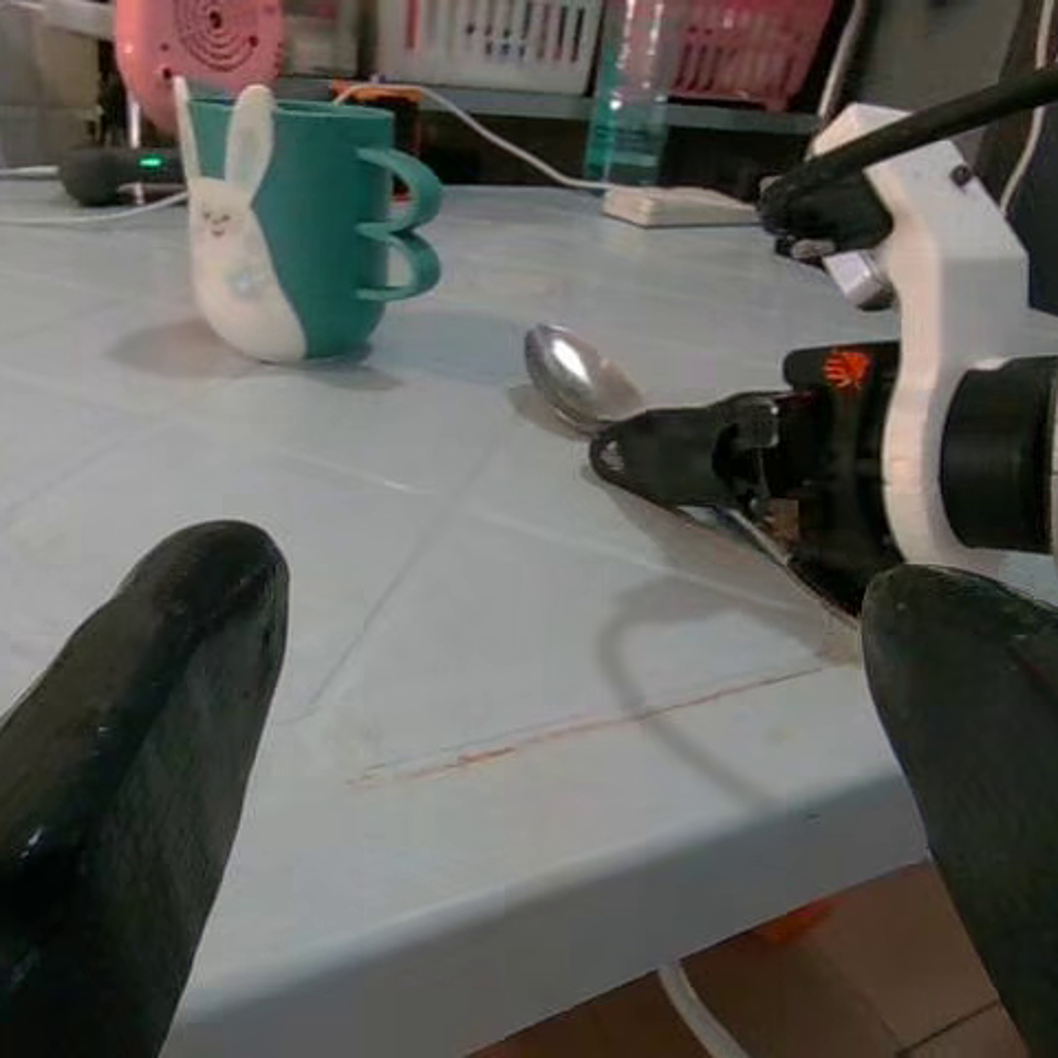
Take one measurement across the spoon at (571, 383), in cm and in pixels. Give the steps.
Actual size: about 2.9 cm
Edge pixels: (549, 406), (601, 355)
Apparent size = sqrt((601 - 549)^2 + (406 - 355)^2) = 73 px
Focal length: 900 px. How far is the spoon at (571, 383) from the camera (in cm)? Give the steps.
Depth = focal length * actual size / apparent size = 900 * 2.9 / 73 = 35.8 cm
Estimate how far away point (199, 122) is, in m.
0.329
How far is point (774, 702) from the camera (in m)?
0.205
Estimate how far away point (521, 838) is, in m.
0.164
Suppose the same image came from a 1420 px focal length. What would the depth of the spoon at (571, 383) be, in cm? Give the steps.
Depth = focal length * actual size / apparent size = 1420 * 2.9 / 73 = 56.4 cm
